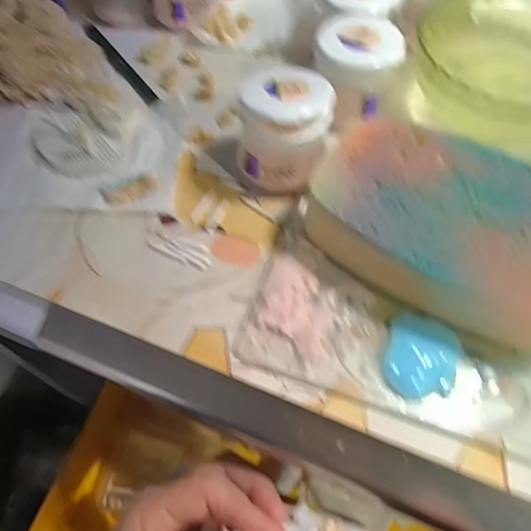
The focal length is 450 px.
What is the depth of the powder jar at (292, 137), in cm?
25.4
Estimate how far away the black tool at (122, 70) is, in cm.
33.9
